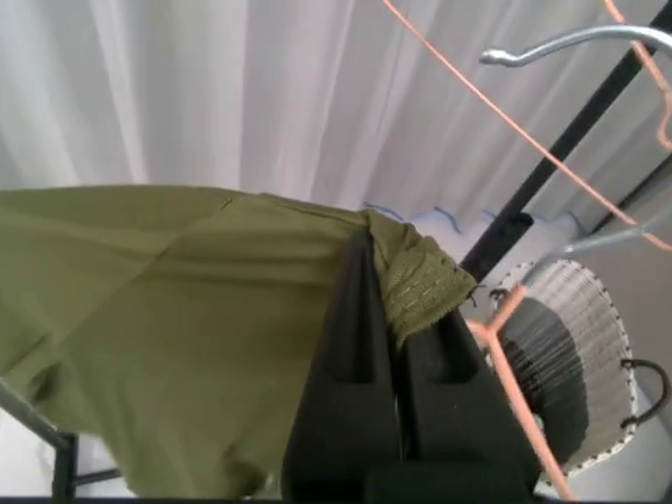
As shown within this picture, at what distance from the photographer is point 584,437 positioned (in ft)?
2.995

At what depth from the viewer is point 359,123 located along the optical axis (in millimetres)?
1196

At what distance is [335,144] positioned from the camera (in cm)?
122.9

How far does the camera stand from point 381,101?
1.139m

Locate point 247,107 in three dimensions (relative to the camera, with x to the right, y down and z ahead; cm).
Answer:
(-21.3, -35.0, 109.4)

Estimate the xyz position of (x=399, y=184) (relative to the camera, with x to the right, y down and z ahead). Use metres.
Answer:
(0.208, -0.220, 1.459)

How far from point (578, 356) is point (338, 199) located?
2.595 ft

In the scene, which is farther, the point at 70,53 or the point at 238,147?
the point at 238,147

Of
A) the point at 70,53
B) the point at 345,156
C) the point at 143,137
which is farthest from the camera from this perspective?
the point at 345,156

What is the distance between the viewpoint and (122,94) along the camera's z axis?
0.986 meters

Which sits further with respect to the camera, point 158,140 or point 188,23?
point 158,140

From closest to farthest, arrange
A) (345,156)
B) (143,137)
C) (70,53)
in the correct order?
(70,53)
(143,137)
(345,156)

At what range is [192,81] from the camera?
3.408 feet

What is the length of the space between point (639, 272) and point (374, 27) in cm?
114.7

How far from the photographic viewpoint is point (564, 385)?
106.7 centimetres

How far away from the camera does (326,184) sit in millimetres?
1347

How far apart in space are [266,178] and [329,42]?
18.55 inches

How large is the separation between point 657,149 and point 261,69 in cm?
135.8

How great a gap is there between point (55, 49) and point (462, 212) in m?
1.242

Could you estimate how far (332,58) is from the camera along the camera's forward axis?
1003mm

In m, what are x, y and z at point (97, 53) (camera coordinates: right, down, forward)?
(-0.491, -0.409, 0.930)

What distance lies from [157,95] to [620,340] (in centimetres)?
113.7
